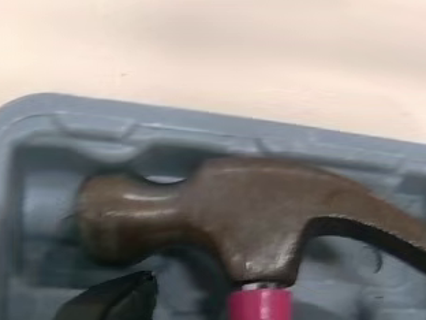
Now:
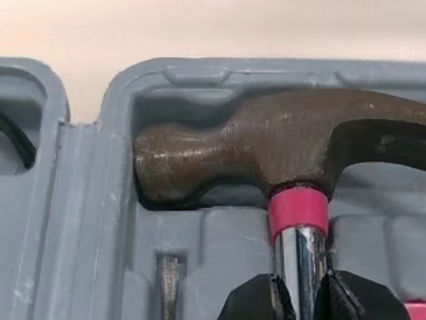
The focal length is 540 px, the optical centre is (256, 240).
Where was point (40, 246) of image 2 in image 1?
out of view
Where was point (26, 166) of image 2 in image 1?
out of view
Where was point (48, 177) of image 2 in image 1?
out of view
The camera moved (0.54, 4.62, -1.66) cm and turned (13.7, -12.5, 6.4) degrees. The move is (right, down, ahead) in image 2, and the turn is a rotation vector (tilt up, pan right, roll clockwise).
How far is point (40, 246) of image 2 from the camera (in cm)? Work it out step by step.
Match in image 1: out of view, so can't triangulate
Estimated depth ≈ 11.2 cm
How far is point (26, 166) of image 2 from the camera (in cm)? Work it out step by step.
Match in image 1: out of view, so can't triangulate
Estimated depth ≈ 12.7 cm
